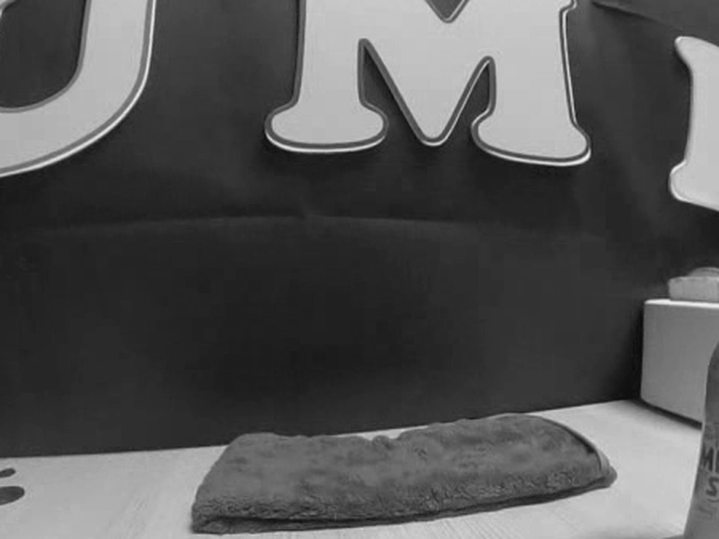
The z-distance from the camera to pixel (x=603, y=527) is 28 centimetres.
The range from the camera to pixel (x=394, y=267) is 51 centimetres.
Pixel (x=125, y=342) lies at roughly 47 centimetres from the camera.
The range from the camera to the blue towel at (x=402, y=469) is 38 centimetres.
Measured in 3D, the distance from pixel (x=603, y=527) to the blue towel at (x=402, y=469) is 17 centimetres.
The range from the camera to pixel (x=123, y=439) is 48 centimetres.
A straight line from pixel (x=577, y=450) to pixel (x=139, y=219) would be 46 centimetres long.
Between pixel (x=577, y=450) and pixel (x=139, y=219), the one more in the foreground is pixel (x=577, y=450).
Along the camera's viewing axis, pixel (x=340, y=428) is 52 centimetres out.
